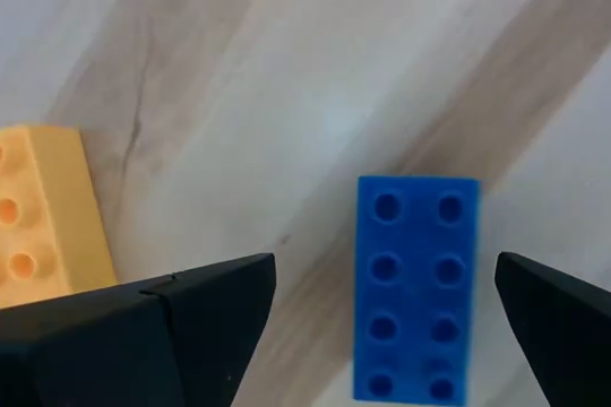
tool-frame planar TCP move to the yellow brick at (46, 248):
Left: 0.107 meters / up: 0.003 meters
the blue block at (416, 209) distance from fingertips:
0.022 meters
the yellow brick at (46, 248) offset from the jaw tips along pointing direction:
0.007 meters
